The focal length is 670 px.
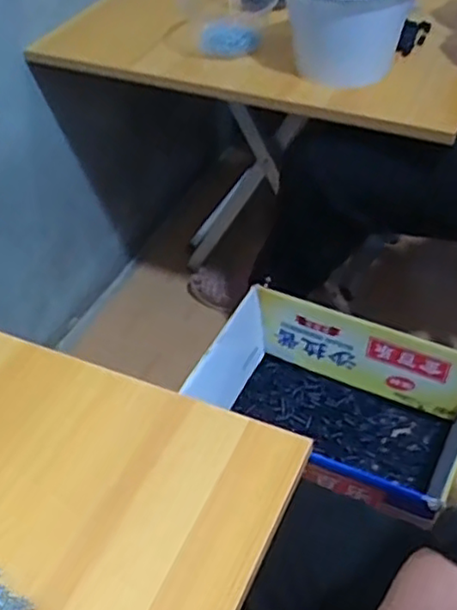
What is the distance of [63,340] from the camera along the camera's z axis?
4.285 ft

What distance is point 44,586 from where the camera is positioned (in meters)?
0.394

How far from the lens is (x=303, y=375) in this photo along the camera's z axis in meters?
1.107

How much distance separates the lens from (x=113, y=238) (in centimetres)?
125.3

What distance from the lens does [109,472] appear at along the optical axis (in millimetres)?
448

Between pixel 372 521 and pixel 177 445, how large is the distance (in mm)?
155

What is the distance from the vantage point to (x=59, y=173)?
3.509 feet

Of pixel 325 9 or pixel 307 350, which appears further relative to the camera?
pixel 307 350

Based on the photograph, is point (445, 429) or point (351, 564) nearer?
point (351, 564)

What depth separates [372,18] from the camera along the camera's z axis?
0.785 meters

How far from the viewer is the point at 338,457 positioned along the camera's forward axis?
1.005 meters

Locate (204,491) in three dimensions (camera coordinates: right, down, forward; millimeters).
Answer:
(-16, 125, 438)

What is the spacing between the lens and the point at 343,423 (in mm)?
1051

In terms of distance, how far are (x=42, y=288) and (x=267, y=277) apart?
407 millimetres

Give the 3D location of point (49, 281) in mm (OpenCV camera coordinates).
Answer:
(-315, -39, 1179)

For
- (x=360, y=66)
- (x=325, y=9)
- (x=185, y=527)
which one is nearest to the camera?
(x=185, y=527)

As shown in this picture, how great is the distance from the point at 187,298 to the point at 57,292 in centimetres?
29.3

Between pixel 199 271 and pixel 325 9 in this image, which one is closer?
pixel 325 9

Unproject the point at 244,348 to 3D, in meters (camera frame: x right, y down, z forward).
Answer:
(0.027, 0.074, 1.106)

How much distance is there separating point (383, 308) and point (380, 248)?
0.144m

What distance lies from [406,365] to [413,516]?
259 millimetres

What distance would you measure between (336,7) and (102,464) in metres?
0.577

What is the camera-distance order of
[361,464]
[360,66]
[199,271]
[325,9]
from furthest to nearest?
[199,271] → [361,464] → [360,66] → [325,9]
